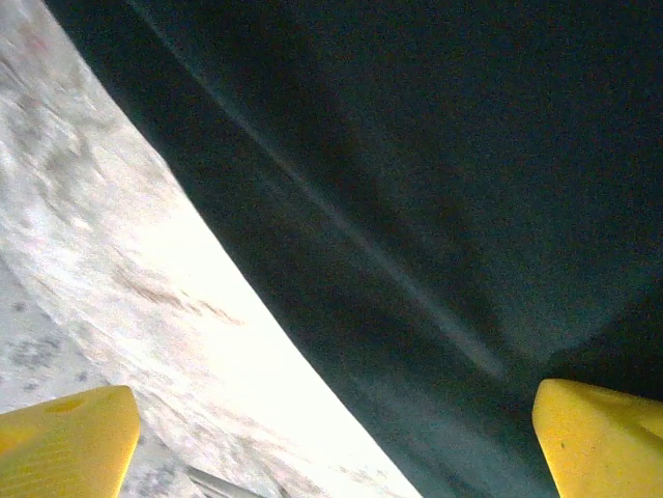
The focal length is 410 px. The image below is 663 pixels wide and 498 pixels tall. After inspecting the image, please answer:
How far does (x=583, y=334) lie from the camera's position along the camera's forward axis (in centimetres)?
8.0

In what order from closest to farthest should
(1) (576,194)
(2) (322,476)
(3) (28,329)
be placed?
(1) (576,194) → (2) (322,476) → (3) (28,329)

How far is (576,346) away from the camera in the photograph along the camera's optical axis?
8.2 cm

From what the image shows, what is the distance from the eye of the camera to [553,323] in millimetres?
82

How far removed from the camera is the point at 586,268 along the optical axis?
7.3cm

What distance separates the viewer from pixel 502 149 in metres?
0.070

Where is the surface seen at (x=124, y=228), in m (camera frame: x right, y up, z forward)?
(-0.097, 0.010, 0.188)

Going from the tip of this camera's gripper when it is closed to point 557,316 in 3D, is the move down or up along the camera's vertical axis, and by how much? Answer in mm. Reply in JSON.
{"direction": "up", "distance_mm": 22}

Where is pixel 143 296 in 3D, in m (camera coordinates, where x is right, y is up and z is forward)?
(-0.107, -0.026, 0.228)

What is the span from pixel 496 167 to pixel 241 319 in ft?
0.413

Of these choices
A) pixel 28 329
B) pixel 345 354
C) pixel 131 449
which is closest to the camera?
pixel 131 449

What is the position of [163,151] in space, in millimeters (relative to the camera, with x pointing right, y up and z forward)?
(-55, 32, 132)

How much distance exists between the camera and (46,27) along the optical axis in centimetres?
13.1

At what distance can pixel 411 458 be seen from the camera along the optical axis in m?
0.144

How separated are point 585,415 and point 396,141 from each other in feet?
0.211

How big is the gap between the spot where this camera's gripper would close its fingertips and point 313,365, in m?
0.055

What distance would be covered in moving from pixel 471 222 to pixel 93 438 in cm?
8.6

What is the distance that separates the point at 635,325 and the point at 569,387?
0.019 meters

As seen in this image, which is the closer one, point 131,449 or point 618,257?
point 618,257

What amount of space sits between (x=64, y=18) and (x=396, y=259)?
0.400 feet

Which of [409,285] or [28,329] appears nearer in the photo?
[409,285]

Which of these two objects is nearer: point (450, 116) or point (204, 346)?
point (450, 116)

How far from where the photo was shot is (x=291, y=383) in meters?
0.178

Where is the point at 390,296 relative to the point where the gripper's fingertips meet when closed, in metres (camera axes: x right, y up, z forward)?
(0.014, 0.023, 0.012)

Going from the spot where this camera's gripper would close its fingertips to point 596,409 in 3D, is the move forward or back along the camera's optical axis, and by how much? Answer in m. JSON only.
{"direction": "back", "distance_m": 0.018}

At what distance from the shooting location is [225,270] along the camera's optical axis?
0.505 feet

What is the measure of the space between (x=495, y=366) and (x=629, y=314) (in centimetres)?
3.2
